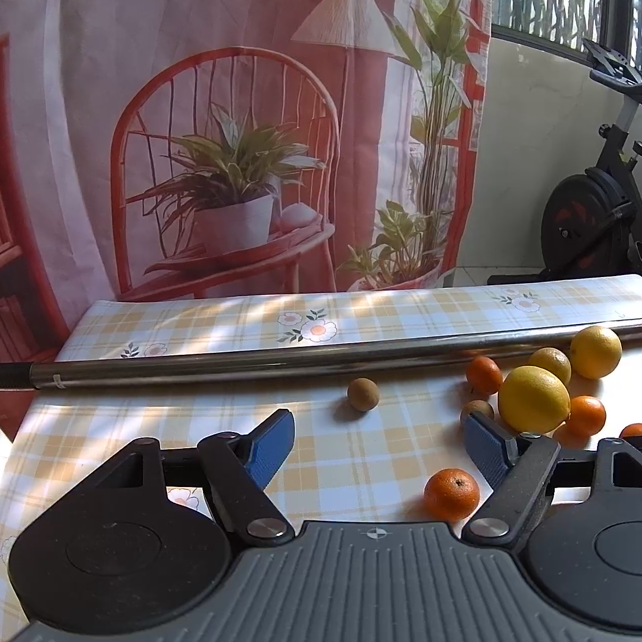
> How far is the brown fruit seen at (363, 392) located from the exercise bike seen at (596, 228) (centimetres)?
115.0
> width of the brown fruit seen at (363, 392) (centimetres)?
2.6
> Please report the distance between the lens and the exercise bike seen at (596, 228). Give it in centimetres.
108.8
